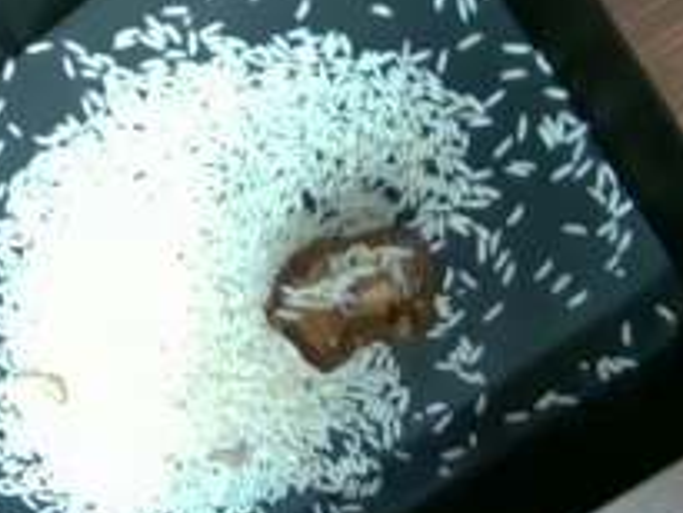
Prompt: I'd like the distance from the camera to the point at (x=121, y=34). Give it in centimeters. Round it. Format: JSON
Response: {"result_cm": 28}

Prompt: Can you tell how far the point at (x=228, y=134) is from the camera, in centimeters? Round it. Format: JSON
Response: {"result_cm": 29}

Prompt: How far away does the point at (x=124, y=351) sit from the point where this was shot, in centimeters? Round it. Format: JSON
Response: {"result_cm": 30}

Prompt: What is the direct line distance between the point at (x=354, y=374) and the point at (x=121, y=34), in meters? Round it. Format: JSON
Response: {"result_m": 0.11}

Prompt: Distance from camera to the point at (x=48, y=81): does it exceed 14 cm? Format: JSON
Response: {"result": true}

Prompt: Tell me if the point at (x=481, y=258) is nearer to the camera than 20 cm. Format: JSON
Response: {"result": false}

